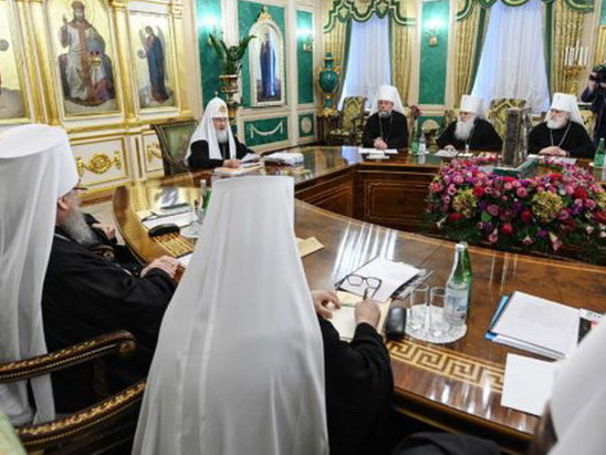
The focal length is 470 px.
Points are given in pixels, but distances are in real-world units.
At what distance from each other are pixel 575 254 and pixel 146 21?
250 inches

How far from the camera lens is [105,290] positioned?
66.4 inches

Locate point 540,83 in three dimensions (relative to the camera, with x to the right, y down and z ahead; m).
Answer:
(3.90, -2.36, 7.58)

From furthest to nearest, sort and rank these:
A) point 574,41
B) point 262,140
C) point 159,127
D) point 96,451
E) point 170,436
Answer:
1. point 262,140
2. point 574,41
3. point 159,127
4. point 96,451
5. point 170,436

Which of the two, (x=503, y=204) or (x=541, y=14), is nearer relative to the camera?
(x=503, y=204)

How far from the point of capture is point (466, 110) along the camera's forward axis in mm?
5111

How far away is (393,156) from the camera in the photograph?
15.6 ft

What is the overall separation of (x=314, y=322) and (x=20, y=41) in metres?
6.17

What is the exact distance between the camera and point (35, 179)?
164cm

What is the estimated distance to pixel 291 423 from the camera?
3.85 feet

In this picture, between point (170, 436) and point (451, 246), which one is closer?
point (170, 436)

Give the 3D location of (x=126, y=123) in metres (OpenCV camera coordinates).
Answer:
(-2.56, -1.51, 6.85)

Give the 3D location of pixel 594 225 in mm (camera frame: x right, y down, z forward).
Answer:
(1646, -12, 2602)

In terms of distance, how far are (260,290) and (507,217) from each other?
1.95 meters

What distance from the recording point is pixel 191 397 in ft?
3.55

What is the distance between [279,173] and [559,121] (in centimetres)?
297

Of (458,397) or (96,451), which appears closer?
(458,397)

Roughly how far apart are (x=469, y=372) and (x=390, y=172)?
129 inches

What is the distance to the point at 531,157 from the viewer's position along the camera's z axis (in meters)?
4.21

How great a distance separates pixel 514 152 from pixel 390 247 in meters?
2.13

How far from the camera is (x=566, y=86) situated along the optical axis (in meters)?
7.24

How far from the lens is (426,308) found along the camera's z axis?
65.2 inches

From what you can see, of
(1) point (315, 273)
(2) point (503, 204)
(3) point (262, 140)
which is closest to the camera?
(1) point (315, 273)
